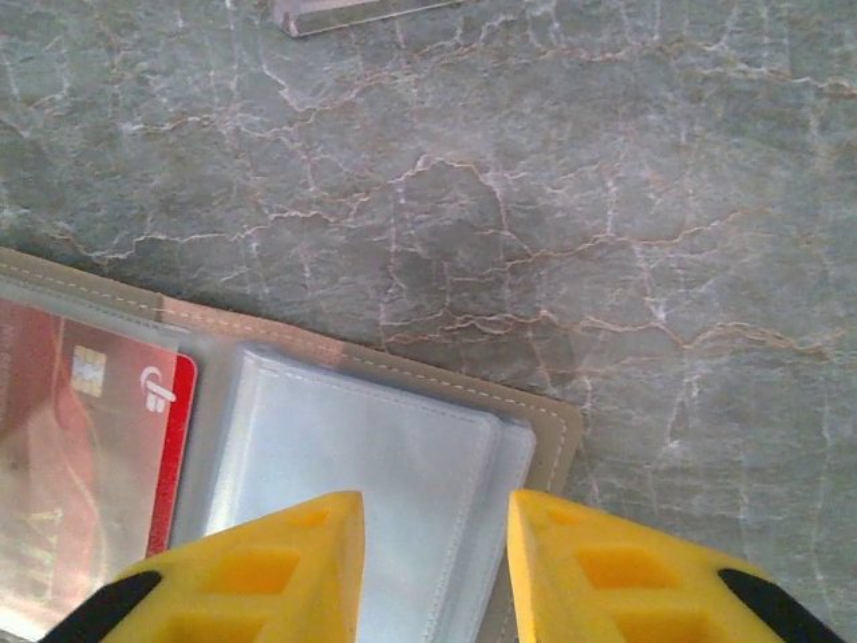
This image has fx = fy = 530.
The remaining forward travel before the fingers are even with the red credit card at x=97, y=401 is 3.2 centimeters.
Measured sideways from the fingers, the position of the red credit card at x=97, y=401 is 8.0 centimeters left.
